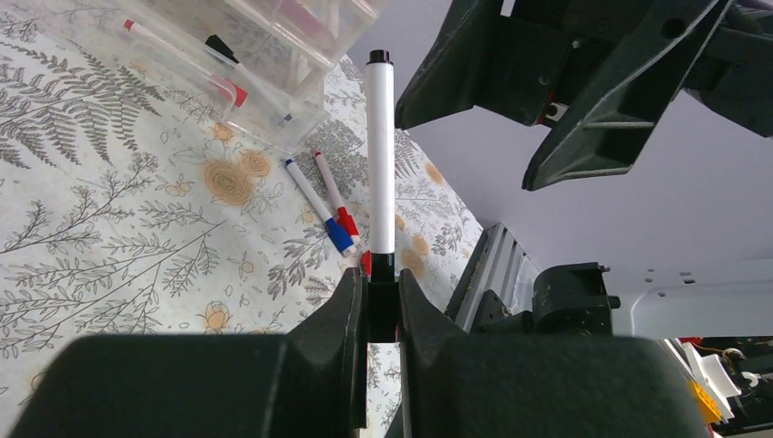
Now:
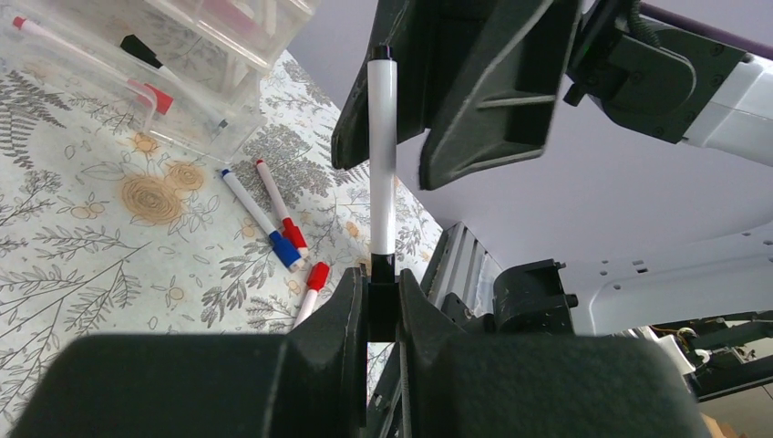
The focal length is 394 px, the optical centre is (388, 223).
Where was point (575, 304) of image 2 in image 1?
[617, 306]
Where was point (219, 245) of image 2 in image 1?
[282, 227]
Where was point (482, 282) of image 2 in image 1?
[520, 282]
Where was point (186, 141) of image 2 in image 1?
[256, 132]
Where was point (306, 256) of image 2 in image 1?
[358, 244]
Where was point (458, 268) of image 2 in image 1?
[496, 267]
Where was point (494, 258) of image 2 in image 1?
[532, 260]
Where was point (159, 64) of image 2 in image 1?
[236, 61]
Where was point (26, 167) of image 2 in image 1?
[133, 149]
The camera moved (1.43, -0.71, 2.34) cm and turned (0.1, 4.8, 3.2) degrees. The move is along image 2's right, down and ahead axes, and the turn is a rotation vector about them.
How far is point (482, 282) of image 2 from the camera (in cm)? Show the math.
In image 1: (520, 282)
Lens distortion: small
With the camera's turn undone = (520, 282) rotated by (-0.1, -4.8, -3.2) degrees = (487, 275)
Shift in y = 275 - 282 = -7 px, too small to triangulate
Depth by eye ≈ 63.1 cm
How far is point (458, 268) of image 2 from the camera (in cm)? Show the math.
In image 1: (496, 267)
Lens distortion: small
With the camera's turn undone = (496, 267) rotated by (-0.1, -4.8, -3.2) degrees = (464, 262)
Shift in x = 464 - 458 = 6 px, too small to triangulate
Depth by eye ≈ 59.4 cm
